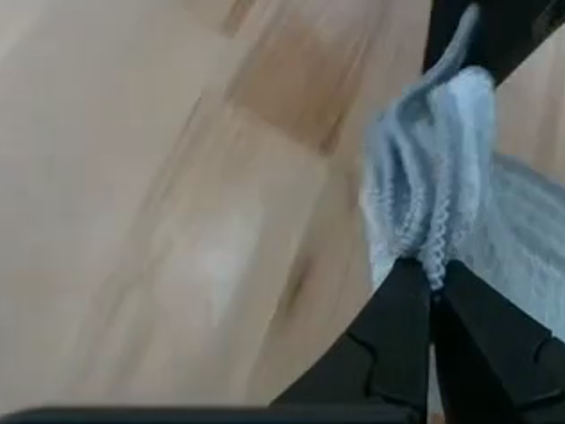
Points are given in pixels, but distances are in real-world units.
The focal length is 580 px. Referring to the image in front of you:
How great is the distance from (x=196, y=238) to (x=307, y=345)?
4.0 cm

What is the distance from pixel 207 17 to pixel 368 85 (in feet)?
0.181

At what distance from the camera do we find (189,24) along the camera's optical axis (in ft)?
0.567

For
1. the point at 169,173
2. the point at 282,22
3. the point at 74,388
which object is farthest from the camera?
the point at 282,22

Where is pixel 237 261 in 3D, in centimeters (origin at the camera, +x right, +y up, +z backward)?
(-1.1, -1.3, -15.5)

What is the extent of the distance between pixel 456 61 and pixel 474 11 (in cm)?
1.3

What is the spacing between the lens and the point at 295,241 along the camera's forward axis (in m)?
0.163

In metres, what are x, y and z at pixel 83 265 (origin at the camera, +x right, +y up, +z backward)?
(-0.044, -0.012, -0.141)

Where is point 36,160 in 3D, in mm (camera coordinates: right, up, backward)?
(-56, 12, -145)

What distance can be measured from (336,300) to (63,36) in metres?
0.099

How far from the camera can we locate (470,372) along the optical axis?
73 millimetres

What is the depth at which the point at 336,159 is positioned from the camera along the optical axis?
0.581 ft

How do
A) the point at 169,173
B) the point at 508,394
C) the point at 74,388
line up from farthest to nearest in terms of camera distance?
1. the point at 169,173
2. the point at 74,388
3. the point at 508,394

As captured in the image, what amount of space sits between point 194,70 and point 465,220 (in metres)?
0.095

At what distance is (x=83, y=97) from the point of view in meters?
0.154

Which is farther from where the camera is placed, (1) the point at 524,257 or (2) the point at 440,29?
(1) the point at 524,257

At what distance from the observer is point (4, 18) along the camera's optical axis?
153 mm

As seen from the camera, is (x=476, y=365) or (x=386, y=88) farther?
(x=386, y=88)

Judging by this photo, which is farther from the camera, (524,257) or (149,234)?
(524,257)

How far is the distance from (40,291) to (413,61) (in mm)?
139

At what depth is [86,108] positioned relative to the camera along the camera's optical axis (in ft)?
0.503

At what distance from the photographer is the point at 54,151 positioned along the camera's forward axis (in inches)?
5.80

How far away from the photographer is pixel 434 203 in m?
0.106
